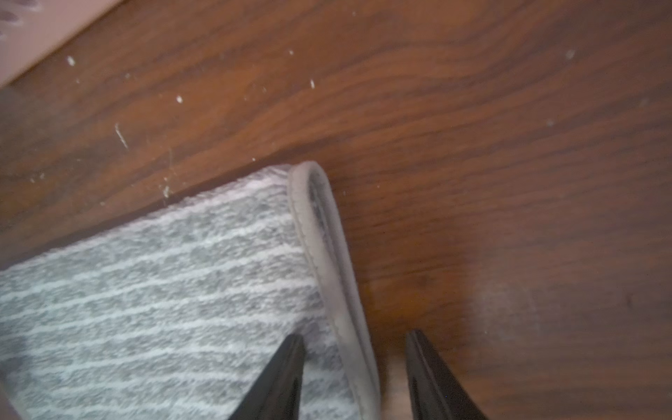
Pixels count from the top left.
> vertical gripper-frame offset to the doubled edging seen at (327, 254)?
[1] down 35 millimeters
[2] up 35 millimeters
[2] up 35 millimeters
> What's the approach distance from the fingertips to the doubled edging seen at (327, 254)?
9 millimeters.
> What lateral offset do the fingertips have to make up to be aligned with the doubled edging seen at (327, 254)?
Left 5 millimeters.
